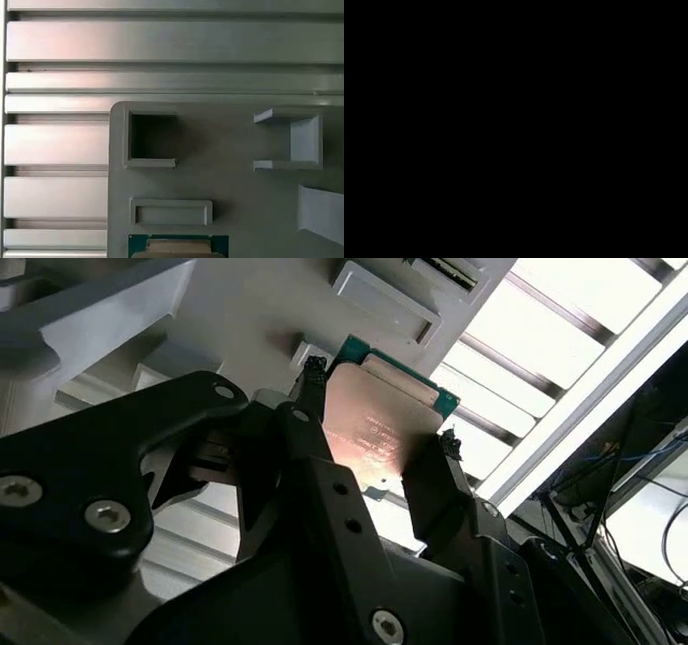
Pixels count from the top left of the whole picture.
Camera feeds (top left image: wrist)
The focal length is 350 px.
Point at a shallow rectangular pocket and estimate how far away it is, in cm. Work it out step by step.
Pixel: (170, 212)
Endpoints: (129, 211), (212, 213)
Size in pixels = sqrt((212 - 129)^2 + (213 - 211)^2) = 83 px
Actual size: about 5.8 cm
Depth = focal length * actual size / size in pixels = 350 * 5.8 / 83 = 24.5 cm
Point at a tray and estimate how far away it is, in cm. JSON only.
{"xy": [264, 214], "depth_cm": 25.7}
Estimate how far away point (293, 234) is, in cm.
25.7
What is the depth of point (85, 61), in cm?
26.6
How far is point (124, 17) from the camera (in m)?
0.271
